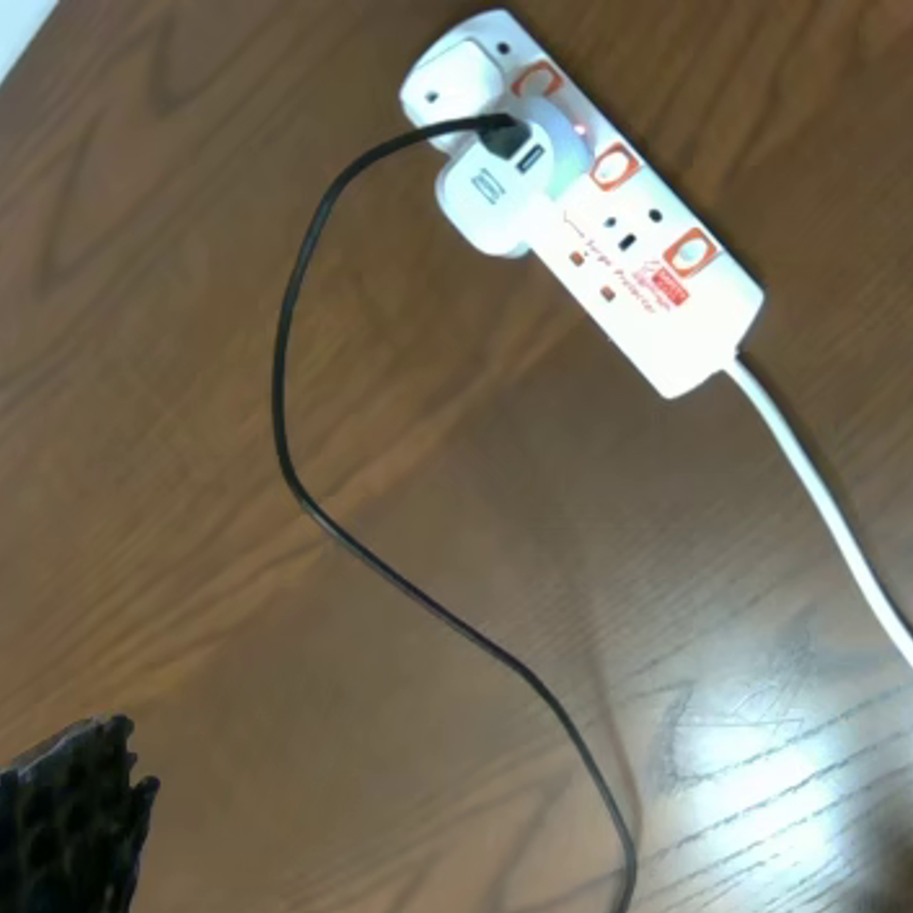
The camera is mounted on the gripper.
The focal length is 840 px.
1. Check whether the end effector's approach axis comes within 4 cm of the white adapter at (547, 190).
Yes.
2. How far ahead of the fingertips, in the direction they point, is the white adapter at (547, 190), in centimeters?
31.3 cm.
